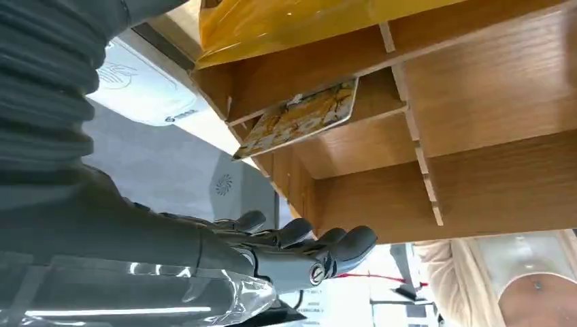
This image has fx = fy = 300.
**Question:** How far apart, point to point, are the yellow patterned card located at (x=299, y=115) and the wave logo located at (x=116, y=76)?
A) 0.158 m B) 0.753 m C) 0.345 m
**Answer:** A

**Question:** What's the z-distance of the yellow patterned card located at (x=299, y=115) from the camera?
A) 0.051 m B) 0.131 m C) 0.082 m D) 0.210 m
**Answer:** B

**Question:** Which has the lower depth value, pixel (x=380, y=46) or the wave logo located at (x=116, y=76)?
A) pixel (x=380, y=46) B) the wave logo located at (x=116, y=76)
**Answer:** A

